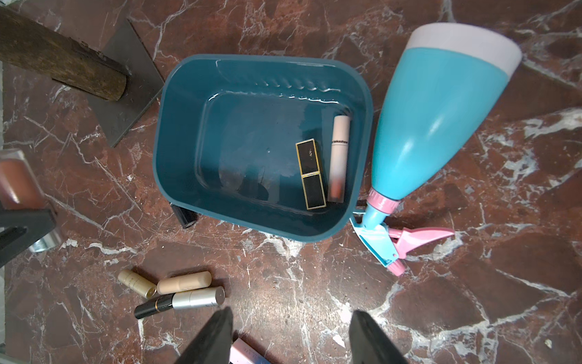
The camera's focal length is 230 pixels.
Input: Depth-wise, which is further back, the pale pink tube at pixel x=338, y=160 or the dark plate at pixel x=128, y=102?
Output: For the pale pink tube at pixel x=338, y=160 versus the dark plate at pixel x=128, y=102, the deeper object is the dark plate.
Input: Work out whether the spot at x=100, y=178 or the black-and-gold lipstick at pixel x=311, y=174 is the more distant one.
Output: Comparing the black-and-gold lipstick at pixel x=311, y=174 and the spot at x=100, y=178, the more distant object is the spot at x=100, y=178.
Input: Estimate the camera's range to the spot at x=270, y=273.
Output: Judging by eye, the spot at x=270, y=273 is 30.5 cm from the camera.
Input: For the spot at x=107, y=189 and the spot at x=330, y=312, whose distance to the camera is larger?
Output: Between the spot at x=330, y=312 and the spot at x=107, y=189, the one that lies farther from the camera is the spot at x=107, y=189.
